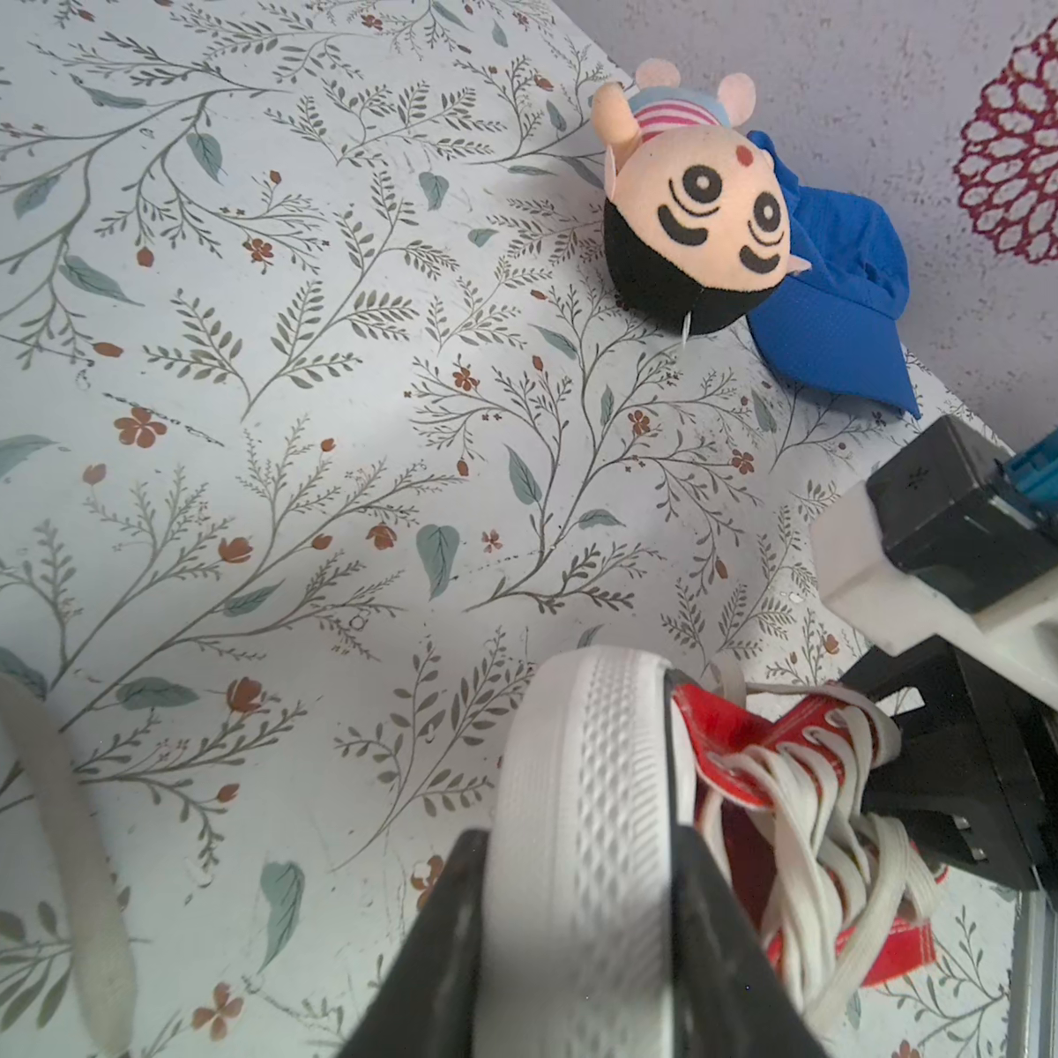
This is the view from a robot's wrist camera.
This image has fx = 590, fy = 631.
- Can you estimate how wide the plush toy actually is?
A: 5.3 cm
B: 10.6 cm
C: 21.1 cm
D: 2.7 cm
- B
